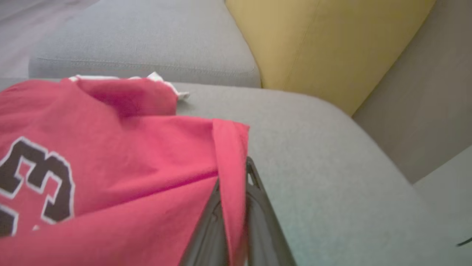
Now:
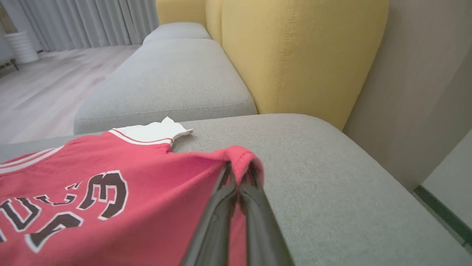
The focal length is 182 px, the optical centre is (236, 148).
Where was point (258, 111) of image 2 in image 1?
[262, 85]
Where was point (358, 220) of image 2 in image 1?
[389, 242]
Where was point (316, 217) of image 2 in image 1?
[345, 235]
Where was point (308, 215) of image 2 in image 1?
[335, 233]
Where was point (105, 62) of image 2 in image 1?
out of view
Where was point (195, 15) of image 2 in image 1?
out of view
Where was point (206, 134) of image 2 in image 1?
[205, 103]
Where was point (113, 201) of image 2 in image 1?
[59, 194]
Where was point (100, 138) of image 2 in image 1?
[54, 86]
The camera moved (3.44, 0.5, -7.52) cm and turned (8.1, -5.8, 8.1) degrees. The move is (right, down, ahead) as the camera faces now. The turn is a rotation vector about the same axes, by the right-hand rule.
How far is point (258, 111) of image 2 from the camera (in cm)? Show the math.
In image 1: (262, 85)
Lens distortion: small
With the camera's turn undone = (262, 85) rotated by (-8.1, 5.8, -8.1) degrees = (272, 108)
Shift in x = 272 - 258 = 14 px
Pixels from centre = 272 - 236 = 36 px
Depth = (focal length * move right - pixels from centre * move ahead) / shift = (182 * 3.44 - 36 * (-7.52)) / 14 = (626.08 - (-270.72)) / 14 = 896.8 / 14 = 64.1 cm
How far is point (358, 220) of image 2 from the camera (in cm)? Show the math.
In image 1: (389, 242)
Lens distortion: too large to triangulate
Estimated depth: about 22.4 cm
